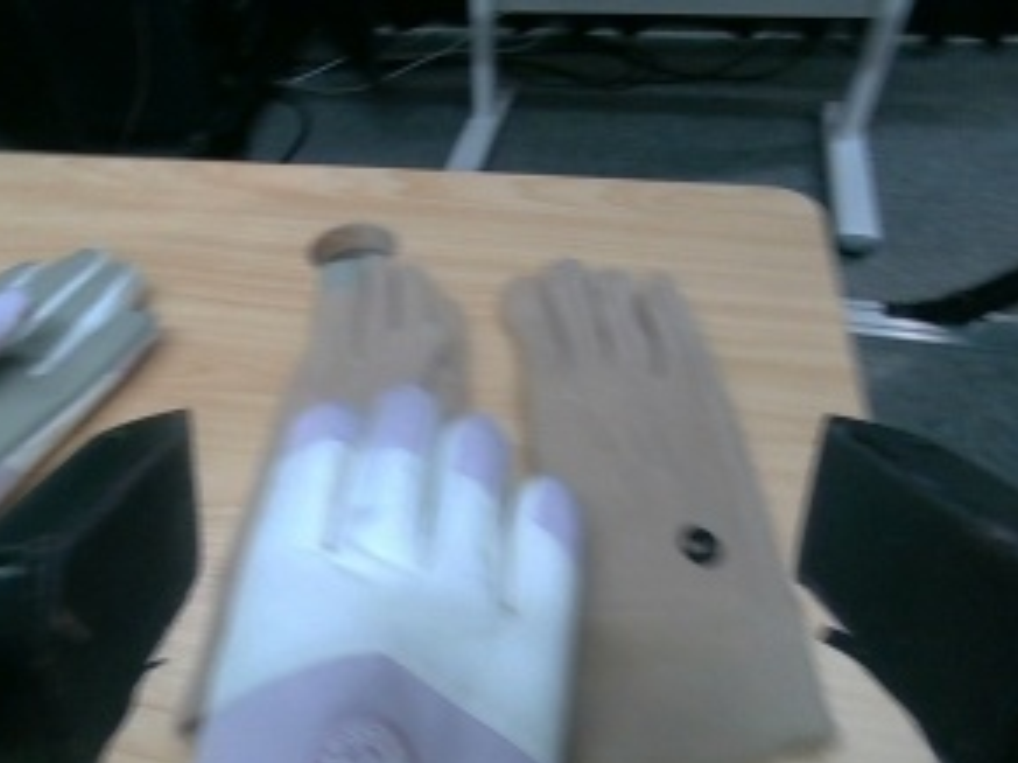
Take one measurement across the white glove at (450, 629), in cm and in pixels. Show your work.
True span ≈ 10.5 cm
Opposite edges: (231, 606), (572, 642)
Apparent span = √((572 - 231)² + (642 - 606)²) = 343 px
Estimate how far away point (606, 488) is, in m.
0.28
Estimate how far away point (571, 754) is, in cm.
23.0
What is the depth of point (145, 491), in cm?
8.0
